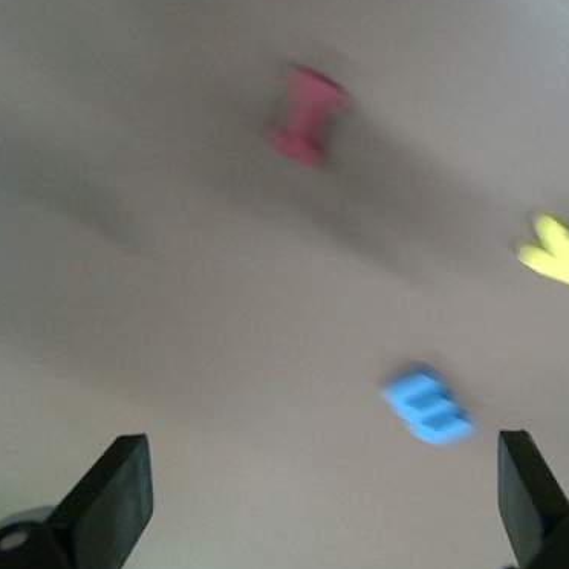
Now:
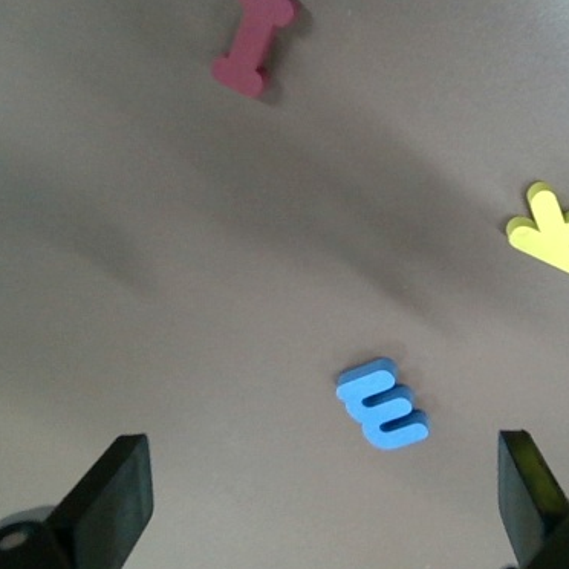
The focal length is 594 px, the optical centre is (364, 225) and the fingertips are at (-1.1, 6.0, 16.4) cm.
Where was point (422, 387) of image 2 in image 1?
[462, 389]
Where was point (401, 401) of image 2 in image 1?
[442, 401]
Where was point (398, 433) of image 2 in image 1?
[443, 430]
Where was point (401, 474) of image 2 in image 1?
[450, 468]
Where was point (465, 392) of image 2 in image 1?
[501, 391]
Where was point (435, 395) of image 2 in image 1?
[475, 395]
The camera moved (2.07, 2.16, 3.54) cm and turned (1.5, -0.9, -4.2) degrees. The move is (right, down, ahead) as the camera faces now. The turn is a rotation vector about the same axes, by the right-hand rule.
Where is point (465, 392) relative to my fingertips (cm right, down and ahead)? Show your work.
Same point in image 1: (501, 391)
Lens distortion: small
With the camera's turn undone = (501, 391) rotated by (-1.5, 0.9, 4.2) degrees = (499, 419)
Disparity in x = 499 - 465 = 34 px
Pixels from centre = 499 - 364 = 135 px
Depth = (focal length · move right - pixels from centre · move ahead) / disparity = (594 · 2.07 - 135 · 3.54) / 34 = (1229.58 - 477.9) / 34 = 751.68 / 34 = 22.1 cm
Right of the camera = (x - centre x) · depth / focal length = (465 - 364) · 22.1 / 594 = 3.8 cm
Down from the camera = (y - centre y) · depth / focal length = (392 - 225) · 22.1 / 594 = 6.2 cm
Offset = (right, down, depth) - fingertips = (3.8, 6.2, 22.1) - (-1.1, 6.0, 16.4) = (4.9, 0.2, 5.7) cm
Between the fingers? no
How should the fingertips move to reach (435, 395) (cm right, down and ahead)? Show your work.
Same point in image 1: (475, 395)
Lens distortion: small
With the camera's turn undone = (475, 395) rotated by (-1.5, 0.9, 4.2) degrees = (472, 421)
Disparity in x = 472 - 435 = 37 px
Pixels from centre = 472 - 364 = 108 px
Depth = (focal length · move right - pixels from centre · move ahead) / disparity = (594 · 2.07 - 108 · 3.54) / 37 = (1229.58 - 382.32) / 37 = 847.26 / 37 = 22.9 cm
Right of the camera = (x - centre x) · depth / focal length = (435 - 364) · 22.9 / 594 = 2.7 cm
Down from the camera = (y - centre y) · depth / focal length = (395 - 225) · 22.9 / 594 = 6.6 cm
Offset = (right, down, depth) - fingertips = (2.7, 6.6, 22.9) - (-1.1, 6.0, 16.4) = (3.8, 0.6, 6.5) cm
Between the fingers? no
